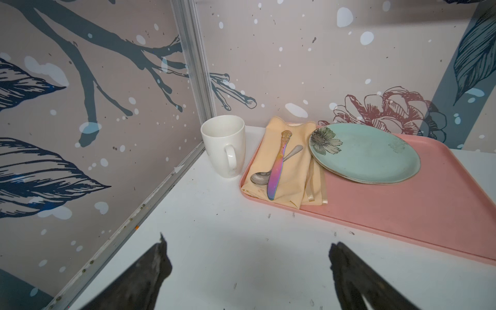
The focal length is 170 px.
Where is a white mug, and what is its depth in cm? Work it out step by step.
Position in the image: (224, 145)
Endpoints: (205, 147), (245, 145)
Size in the image = √((245 − 205)² + (147 − 145)²) = 40 px
Actual size ≈ 7.2 cm
Distance from the camera = focal length × actual size ÷ size in the image = 170 × 7.2 ÷ 40 = 30.6 cm
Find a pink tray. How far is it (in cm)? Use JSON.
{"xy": [402, 215], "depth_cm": 26.5}
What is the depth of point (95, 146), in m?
0.292
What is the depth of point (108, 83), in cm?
29.9
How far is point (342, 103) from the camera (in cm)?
43.2
